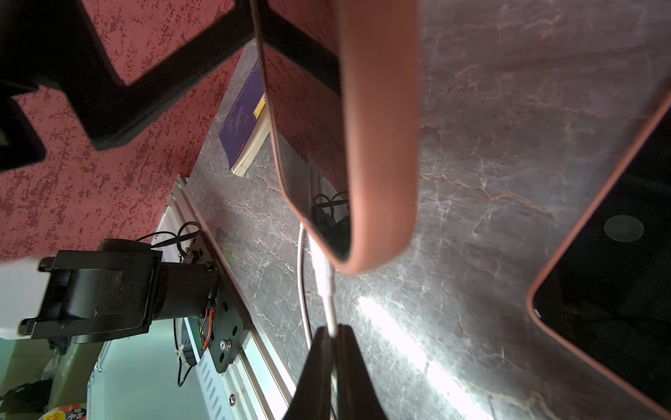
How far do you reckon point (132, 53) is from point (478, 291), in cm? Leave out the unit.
62.0
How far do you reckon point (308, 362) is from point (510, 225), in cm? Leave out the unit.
13.5
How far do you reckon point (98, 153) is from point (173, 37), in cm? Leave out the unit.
25.1
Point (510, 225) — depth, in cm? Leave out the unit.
13.9
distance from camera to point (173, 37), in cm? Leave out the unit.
45.6
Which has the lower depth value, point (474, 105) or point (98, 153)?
point (474, 105)
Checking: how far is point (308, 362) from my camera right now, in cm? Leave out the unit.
7.4
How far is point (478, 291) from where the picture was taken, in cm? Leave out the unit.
14.2
